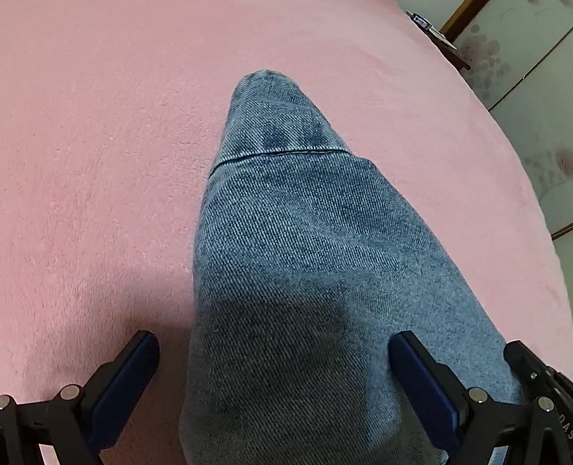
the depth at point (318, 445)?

3.3 inches.

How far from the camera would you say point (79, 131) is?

5.3 inches.

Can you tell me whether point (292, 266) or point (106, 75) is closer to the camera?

Point (292, 266).

